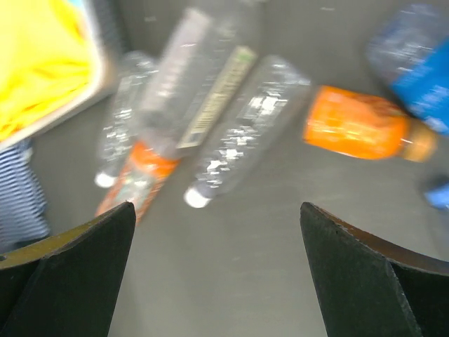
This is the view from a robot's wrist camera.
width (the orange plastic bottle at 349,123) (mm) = 64
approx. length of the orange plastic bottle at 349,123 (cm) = 11.8
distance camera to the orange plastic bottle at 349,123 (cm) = 26.1
